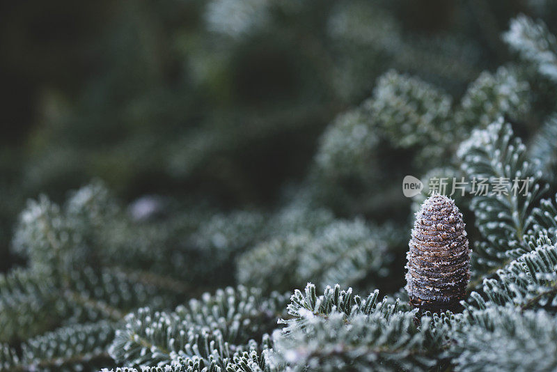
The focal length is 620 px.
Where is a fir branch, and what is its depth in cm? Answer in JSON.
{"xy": [505, 203], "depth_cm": 35.3}
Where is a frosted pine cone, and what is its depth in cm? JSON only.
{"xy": [438, 257], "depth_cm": 31.0}
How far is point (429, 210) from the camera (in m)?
0.31
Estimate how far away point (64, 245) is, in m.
0.47
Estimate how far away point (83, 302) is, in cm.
46.2
